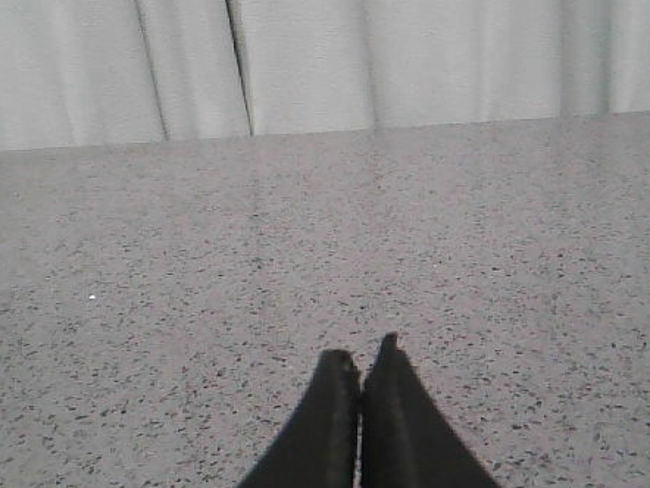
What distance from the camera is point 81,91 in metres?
0.595

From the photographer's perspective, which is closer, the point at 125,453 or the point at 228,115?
the point at 125,453

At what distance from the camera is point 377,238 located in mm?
403

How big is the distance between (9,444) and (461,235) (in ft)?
0.776

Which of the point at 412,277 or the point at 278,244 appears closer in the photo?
the point at 412,277

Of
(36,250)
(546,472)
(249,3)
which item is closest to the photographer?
(546,472)

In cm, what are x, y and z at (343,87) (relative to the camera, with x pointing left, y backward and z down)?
(-1.5, -58.5, -12.8)

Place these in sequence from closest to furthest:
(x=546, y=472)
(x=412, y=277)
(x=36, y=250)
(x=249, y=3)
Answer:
1. (x=546, y=472)
2. (x=412, y=277)
3. (x=36, y=250)
4. (x=249, y=3)

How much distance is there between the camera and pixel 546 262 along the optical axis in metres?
0.361

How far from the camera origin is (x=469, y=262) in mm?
366

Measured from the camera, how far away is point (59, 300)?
37.0cm

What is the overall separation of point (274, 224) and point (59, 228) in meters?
0.134

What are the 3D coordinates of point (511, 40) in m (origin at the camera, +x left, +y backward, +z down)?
(-0.147, -0.560, -0.161)

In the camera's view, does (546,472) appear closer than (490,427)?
Yes

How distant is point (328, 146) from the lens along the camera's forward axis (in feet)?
1.842

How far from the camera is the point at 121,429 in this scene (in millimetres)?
273

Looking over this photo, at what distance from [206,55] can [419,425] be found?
1.734 ft

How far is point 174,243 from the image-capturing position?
1.381 feet

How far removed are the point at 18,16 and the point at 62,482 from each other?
0.437 meters

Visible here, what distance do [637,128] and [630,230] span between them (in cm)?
19.4

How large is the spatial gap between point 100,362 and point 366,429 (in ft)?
0.777

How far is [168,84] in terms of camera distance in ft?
1.956

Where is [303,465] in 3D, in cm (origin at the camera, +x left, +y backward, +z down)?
(0.2, -8.1, 2.4)
